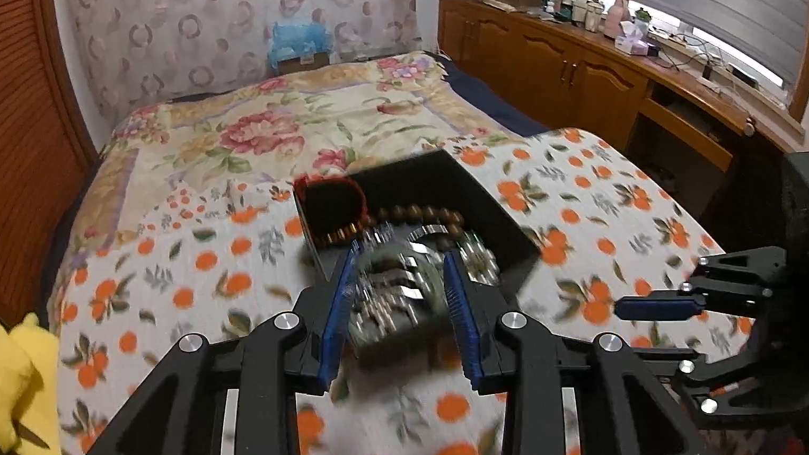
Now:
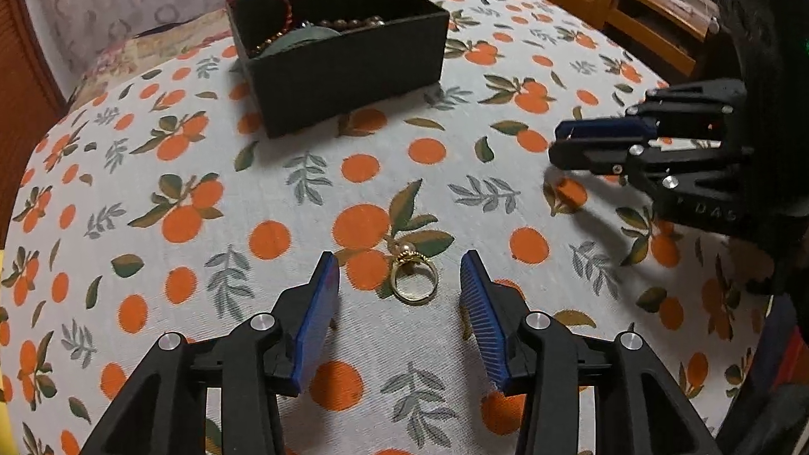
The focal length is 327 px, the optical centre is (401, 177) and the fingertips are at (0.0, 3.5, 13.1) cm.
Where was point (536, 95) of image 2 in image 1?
[601, 299]
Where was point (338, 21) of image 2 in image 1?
[412, 207]
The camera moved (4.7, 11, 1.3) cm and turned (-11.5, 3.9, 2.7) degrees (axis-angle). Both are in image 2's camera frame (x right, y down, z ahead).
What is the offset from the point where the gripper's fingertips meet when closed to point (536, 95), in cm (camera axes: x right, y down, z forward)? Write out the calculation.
Match in image 1: (601, 299)
Lens distortion: too large to triangulate
Depth by eye: about 23.2 cm
Right of the camera: about 10.5 cm
Down from the camera: about -6.4 cm
From the fingertips = (right, down, depth) - fingertips = (10.5, -6.4, 23.2) - (0.0, 3.5, 13.1) = (10.5, -9.9, 10.1) cm
Would closing now pinch that exact spot? no
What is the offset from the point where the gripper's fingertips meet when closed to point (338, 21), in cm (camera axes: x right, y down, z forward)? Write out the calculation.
Match in image 1: (412, 207)
Lens distortion: too large to triangulate
Depth by eye: about 26.5 cm
Right of the camera: about -5.6 cm
Down from the camera: about -14.0 cm
From the fingertips = (right, down, depth) - fingertips = (-5.6, -14.0, 26.5) - (0.0, 3.5, 13.1) = (-5.6, -17.5, 13.4) cm
Would closing now pinch that exact spot? no
